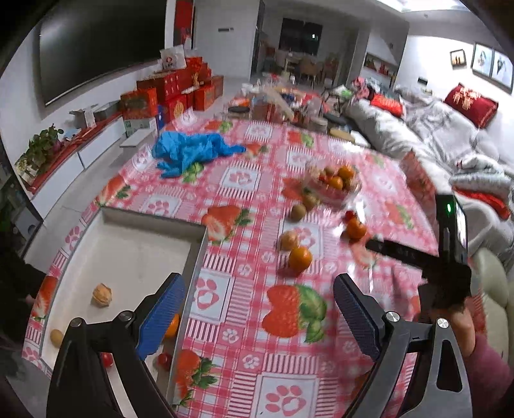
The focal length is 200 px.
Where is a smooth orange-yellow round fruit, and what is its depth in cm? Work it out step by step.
Pixel: (300, 257)
Edge pixels: (289, 264), (311, 253)
Size in the image = sqrt((311 - 289)^2 + (264 - 253)^2) = 25 px
True size ≈ 3.4 cm
Distance = focal length * true size / size in the image = 200 * 3.4 / 25 = 27.2 cm
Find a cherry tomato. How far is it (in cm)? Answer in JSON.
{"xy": [163, 359], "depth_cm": 16.2}
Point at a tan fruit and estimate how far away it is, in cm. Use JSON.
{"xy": [298, 211], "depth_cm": 33.3}
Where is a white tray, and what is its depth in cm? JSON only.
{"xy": [127, 251], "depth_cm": 25.9}
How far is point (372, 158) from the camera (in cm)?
56.0
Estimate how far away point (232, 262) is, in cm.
28.0
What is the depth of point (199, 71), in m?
2.00
